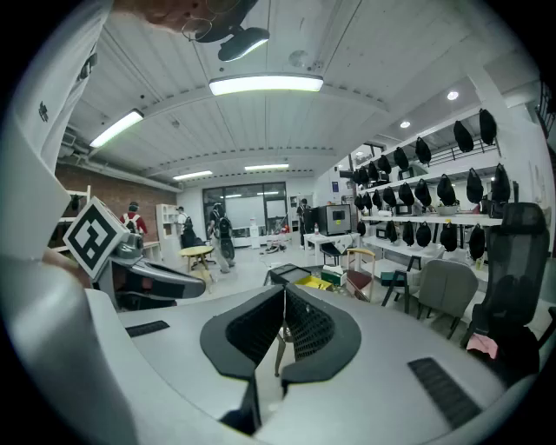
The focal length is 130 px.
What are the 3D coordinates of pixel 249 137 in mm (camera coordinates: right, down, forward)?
(-777, -1793, 2526)

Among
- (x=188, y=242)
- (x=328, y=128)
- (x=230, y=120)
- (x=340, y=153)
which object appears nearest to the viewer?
(x=230, y=120)

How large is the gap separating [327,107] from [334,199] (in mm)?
3943

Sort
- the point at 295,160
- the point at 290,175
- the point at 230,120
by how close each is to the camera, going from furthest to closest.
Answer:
the point at 290,175 → the point at 295,160 → the point at 230,120

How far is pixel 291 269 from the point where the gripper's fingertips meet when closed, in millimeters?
933

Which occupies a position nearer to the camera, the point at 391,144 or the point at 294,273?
the point at 294,273

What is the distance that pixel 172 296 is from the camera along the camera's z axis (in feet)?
0.377

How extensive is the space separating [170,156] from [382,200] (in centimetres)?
456.2

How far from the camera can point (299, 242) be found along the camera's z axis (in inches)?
186.62

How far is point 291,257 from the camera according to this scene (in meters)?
3.333

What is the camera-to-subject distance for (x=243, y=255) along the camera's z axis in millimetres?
3786

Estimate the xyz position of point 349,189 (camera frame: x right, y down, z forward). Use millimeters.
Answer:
(2845, -1342, 5406)

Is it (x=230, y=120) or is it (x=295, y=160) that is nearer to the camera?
(x=230, y=120)

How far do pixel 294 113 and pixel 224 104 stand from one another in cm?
116.2

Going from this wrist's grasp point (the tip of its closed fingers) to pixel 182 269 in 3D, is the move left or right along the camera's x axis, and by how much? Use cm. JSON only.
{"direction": "left", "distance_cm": 259.0}

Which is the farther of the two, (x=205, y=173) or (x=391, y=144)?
(x=391, y=144)

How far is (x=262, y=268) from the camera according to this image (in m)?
2.819

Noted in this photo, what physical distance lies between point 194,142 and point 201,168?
4.822ft

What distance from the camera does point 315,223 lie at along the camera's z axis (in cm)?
207.3

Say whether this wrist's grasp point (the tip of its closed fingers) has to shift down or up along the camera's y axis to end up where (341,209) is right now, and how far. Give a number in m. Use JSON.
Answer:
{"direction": "up", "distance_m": 0.224}

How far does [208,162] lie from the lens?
115.52 inches

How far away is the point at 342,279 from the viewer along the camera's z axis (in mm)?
787

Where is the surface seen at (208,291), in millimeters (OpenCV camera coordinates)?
(-1291, 1193, 1842)

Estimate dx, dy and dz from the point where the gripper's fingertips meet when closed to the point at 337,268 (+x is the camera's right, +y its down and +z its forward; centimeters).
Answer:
(36.9, 28.8, 74.1)

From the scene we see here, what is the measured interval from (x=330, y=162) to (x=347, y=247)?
307.9cm

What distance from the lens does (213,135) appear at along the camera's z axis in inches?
85.71

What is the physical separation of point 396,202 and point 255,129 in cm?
266.7
